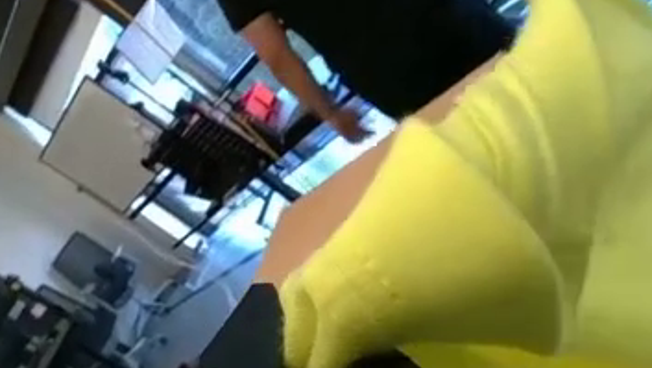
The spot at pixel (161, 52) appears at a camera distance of 137.9 inches.
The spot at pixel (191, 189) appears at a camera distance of 111.4 inches.
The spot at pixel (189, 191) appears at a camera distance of 111.9 inches.
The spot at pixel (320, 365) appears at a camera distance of 3.2 inches.
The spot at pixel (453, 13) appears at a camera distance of 53.3 inches.
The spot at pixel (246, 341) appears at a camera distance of 3.0 inches.
